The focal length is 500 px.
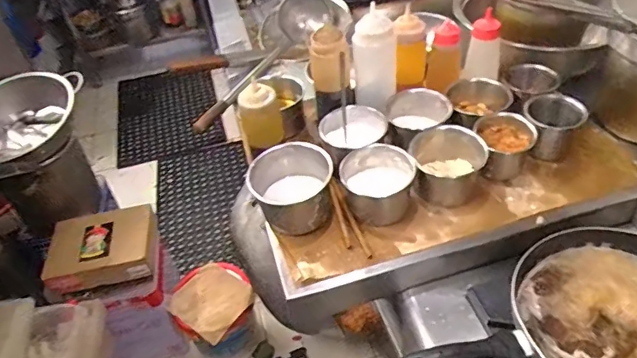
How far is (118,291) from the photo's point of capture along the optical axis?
1309 millimetres

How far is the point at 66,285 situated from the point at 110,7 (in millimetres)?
1555

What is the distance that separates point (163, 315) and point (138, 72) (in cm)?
171.9

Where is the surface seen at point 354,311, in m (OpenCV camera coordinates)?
(0.090, 0.329, 1.249)

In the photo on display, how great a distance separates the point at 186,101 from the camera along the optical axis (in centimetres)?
244.8

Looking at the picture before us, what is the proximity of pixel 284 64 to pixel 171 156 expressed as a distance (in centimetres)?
111.5

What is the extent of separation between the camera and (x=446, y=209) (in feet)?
2.762

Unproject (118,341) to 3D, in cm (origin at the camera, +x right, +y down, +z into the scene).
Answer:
(-57.2, 46.5, 143.8)

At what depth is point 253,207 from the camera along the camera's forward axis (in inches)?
50.91

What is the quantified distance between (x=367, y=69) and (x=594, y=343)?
0.584 meters

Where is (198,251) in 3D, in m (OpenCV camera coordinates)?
(-0.437, 0.263, 1.832)

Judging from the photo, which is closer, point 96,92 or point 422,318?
point 422,318

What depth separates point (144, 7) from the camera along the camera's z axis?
7.939ft

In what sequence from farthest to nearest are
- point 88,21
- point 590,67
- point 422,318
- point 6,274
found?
point 88,21 → point 6,274 → point 590,67 → point 422,318

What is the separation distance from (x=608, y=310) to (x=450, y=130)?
13.74 inches

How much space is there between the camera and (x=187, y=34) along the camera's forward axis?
2.561m

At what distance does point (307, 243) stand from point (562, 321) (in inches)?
15.51

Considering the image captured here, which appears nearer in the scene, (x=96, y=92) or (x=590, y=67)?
(x=590, y=67)

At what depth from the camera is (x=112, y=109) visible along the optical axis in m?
2.241

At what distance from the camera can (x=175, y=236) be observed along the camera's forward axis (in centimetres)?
192.2

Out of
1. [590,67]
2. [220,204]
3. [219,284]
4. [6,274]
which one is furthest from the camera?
[220,204]

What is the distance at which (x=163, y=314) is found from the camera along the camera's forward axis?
1416 millimetres

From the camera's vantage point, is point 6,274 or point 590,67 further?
point 6,274
